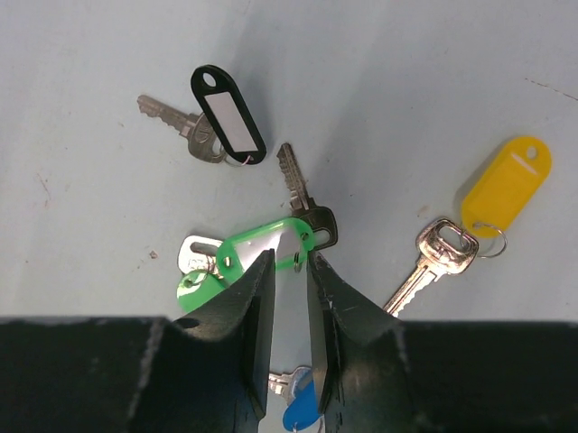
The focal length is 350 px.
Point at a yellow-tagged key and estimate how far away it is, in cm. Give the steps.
Pixel: (518, 170)
Endpoints: (470, 233), (540, 141)
Size in the image = √((540 − 470)² + (233 − 141)²) = 116 px
Real size ≈ 4.9 cm
Distance = focal length × real size ÷ size in the image = 350 × 4.9 ÷ 116 = 14.8 cm
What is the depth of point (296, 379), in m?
0.17
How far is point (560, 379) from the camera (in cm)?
3.1
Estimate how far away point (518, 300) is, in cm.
15.9
